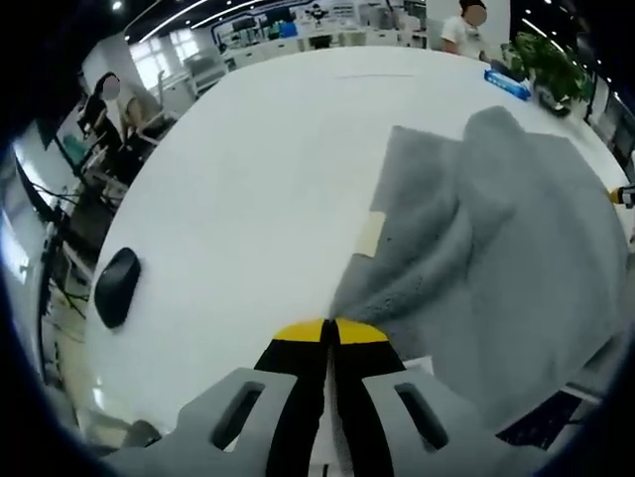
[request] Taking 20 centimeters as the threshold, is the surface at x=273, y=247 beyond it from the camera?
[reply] no
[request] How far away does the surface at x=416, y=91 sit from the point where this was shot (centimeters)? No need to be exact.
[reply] 31 centimeters
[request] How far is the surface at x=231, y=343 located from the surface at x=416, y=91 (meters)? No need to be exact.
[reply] 0.46 meters
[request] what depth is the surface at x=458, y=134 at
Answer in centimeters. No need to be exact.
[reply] 22 centimeters
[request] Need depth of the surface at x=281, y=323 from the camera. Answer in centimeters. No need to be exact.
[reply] 13 centimeters
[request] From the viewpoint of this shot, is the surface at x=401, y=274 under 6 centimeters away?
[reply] no
